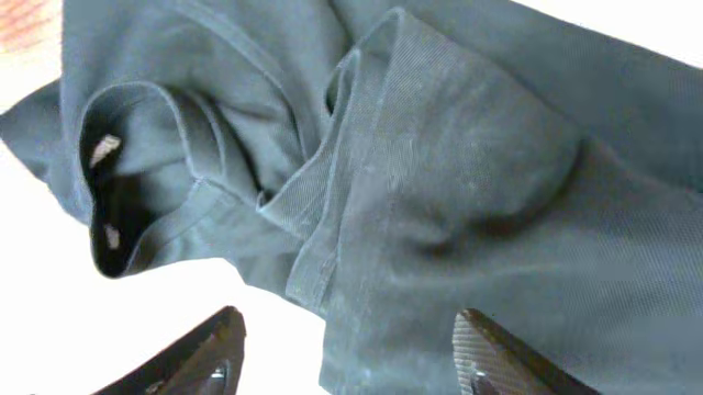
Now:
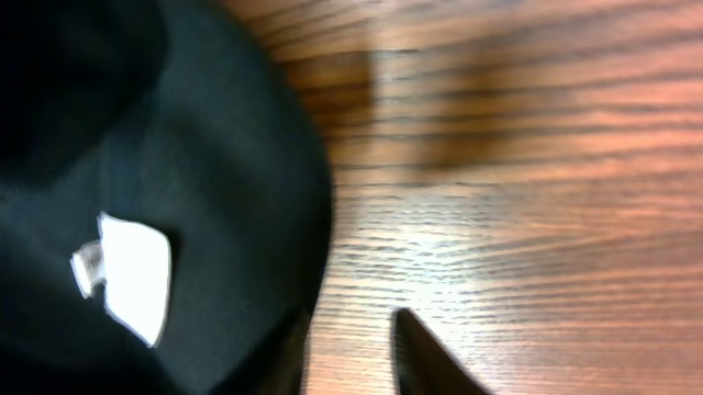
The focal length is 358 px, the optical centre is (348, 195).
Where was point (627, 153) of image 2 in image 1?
out of view
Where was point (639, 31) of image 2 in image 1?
out of view
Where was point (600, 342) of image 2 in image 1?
out of view
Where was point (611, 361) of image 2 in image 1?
out of view
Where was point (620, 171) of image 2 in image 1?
out of view
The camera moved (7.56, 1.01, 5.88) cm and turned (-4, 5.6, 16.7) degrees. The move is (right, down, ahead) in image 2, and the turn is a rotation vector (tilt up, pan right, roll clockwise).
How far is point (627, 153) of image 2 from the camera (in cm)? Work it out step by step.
Same point in image 1: out of view, so can't triangulate
Estimated depth ~ 10.5 cm
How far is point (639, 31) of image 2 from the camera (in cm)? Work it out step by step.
Same point in image 1: out of view, so can't triangulate
Estimated depth ~ 9.3 cm
